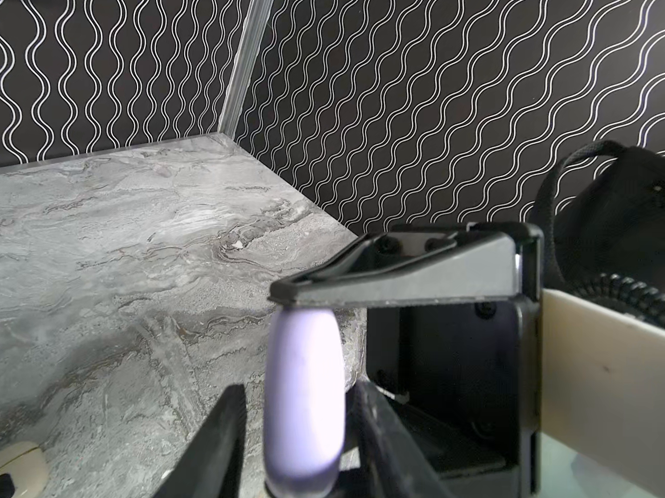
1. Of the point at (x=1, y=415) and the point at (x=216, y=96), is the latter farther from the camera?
Yes
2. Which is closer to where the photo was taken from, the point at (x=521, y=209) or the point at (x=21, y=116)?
I'd say the point at (x=21, y=116).
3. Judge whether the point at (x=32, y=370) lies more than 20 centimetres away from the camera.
Yes
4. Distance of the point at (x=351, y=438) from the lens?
12.6 centimetres or so.
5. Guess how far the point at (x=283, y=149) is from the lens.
The depth is 83.0 centimetres.
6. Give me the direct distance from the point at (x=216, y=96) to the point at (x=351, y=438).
Estimated: 85.8 centimetres.
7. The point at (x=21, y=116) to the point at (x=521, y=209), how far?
About 91.9 centimetres, straight-line.
